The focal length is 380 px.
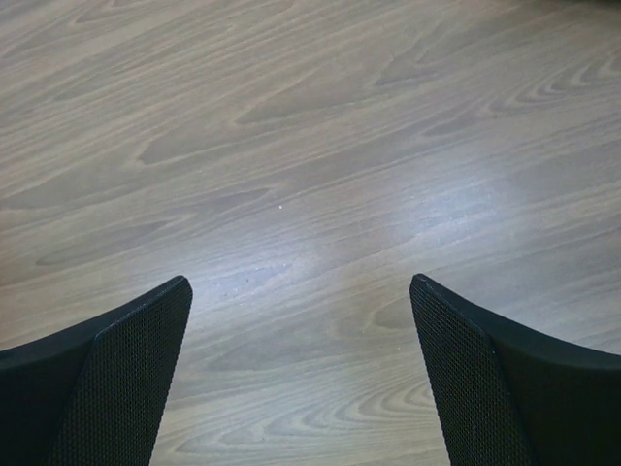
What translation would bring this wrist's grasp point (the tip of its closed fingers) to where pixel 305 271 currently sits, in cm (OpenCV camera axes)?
(-0.1, 1.3, 19.1)

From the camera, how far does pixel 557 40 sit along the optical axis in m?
0.31

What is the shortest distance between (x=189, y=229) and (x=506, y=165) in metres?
0.29

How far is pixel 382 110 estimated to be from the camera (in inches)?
13.26

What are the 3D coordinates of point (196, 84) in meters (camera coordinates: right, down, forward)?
(-0.115, -0.148, 0.373)

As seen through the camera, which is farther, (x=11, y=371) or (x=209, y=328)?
(x=209, y=328)

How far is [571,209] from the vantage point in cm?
30.2

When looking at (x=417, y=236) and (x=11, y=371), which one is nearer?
(x=11, y=371)

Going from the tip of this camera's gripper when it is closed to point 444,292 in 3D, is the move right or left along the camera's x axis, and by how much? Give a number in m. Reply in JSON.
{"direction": "right", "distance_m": 0.048}

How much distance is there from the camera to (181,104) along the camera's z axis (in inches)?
14.74

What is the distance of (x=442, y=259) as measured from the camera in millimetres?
319

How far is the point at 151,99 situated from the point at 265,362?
28.1 centimetres

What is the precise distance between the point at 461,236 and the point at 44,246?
0.41 m

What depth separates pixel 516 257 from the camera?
30.8 centimetres

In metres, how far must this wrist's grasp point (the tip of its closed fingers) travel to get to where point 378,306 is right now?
0.19

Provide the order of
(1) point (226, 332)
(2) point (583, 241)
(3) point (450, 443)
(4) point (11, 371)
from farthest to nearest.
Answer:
1. (1) point (226, 332)
2. (2) point (583, 241)
3. (3) point (450, 443)
4. (4) point (11, 371)

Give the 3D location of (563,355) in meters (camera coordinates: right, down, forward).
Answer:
(0.048, 0.023, 0.073)

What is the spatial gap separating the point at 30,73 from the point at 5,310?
25.7cm

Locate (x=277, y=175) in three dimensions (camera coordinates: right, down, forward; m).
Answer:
(-0.032, -0.055, 0.351)

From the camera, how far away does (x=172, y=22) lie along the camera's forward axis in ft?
1.26

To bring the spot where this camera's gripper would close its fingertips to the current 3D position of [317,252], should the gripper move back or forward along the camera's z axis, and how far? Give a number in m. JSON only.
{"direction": "forward", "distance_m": 0.190}

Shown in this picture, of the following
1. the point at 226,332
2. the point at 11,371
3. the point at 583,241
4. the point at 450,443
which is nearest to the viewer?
the point at 11,371

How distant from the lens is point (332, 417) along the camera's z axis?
327 millimetres

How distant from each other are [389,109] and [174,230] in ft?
0.76

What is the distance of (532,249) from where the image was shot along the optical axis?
12.04 inches

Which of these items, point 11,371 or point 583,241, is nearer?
point 11,371

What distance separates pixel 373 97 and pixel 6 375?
1.081ft
